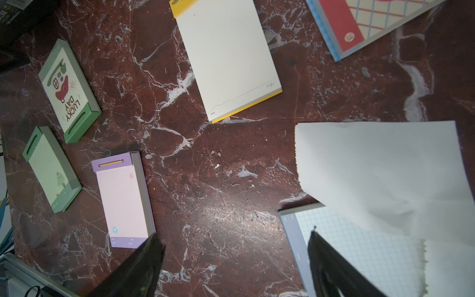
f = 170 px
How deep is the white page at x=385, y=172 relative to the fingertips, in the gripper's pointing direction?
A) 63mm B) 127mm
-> A
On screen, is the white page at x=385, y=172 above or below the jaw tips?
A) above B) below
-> A
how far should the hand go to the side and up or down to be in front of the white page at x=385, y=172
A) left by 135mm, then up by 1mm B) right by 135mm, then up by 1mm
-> B
